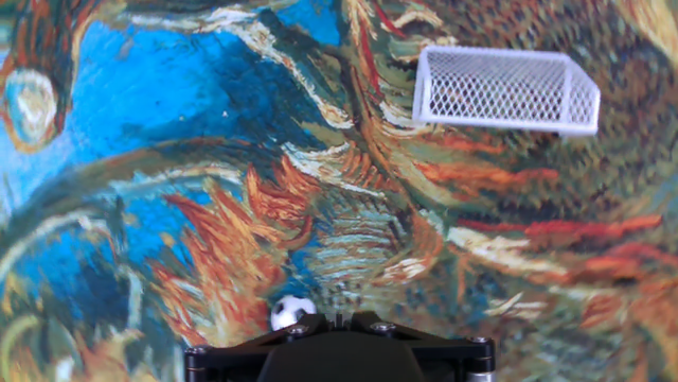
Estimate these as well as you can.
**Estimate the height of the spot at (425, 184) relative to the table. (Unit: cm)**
0.0 centimeters

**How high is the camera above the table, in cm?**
37.9 centimeters

